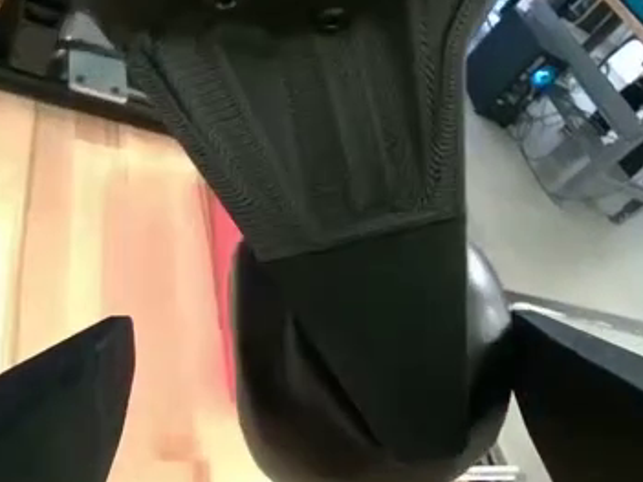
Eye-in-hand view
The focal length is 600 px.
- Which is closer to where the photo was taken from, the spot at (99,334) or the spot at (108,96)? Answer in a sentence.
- The spot at (99,334) is nearer the lens.
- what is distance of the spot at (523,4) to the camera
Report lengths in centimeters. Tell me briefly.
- About 355.0 cm from the camera.
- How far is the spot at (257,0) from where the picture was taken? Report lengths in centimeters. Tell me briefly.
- About 6.9 cm.
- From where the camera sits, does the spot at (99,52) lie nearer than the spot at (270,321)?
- no
